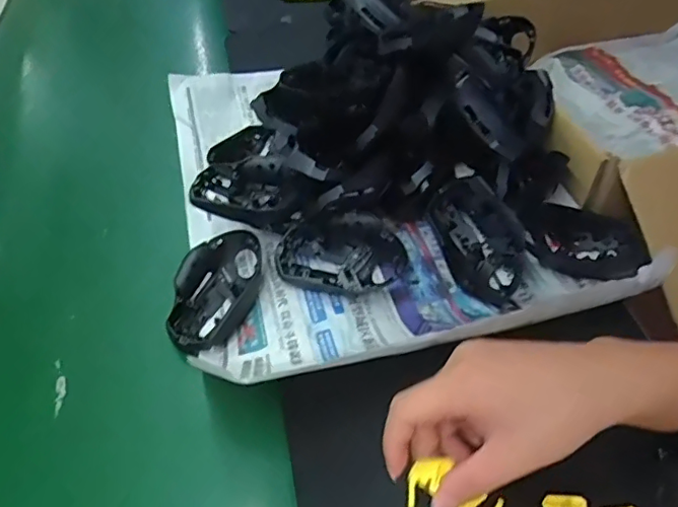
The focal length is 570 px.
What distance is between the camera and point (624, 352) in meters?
0.335

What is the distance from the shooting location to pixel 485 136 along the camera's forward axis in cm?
50.9

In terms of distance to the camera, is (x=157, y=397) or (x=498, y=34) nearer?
(x=157, y=397)

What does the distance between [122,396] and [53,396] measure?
58 mm

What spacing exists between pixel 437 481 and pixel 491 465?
0.118ft

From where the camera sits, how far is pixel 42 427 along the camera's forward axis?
456mm

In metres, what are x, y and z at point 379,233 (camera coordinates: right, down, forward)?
(0.036, -0.018, 0.506)

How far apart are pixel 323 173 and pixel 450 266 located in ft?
0.472

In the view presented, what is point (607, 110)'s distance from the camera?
2.440 ft

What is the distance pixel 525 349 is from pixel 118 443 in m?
0.322

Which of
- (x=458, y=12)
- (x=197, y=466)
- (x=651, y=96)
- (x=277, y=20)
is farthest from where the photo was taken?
(x=277, y=20)

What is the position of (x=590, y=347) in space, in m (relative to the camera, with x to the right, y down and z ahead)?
(0.150, 0.056, 0.337)

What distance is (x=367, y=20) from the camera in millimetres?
580

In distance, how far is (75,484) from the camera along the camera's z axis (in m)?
0.428

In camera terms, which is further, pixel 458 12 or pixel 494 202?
pixel 458 12

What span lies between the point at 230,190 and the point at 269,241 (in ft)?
0.207

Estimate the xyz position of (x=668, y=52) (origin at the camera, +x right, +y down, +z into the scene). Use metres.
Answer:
(0.496, -0.303, 0.853)

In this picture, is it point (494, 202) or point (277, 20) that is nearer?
point (494, 202)

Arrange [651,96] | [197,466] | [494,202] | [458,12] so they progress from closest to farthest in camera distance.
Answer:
1. [197,466]
2. [494,202]
3. [458,12]
4. [651,96]

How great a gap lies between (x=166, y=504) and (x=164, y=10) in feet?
4.053

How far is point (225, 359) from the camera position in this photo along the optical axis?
1.550 ft

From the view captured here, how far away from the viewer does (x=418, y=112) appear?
1.728 ft

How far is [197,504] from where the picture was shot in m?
0.431
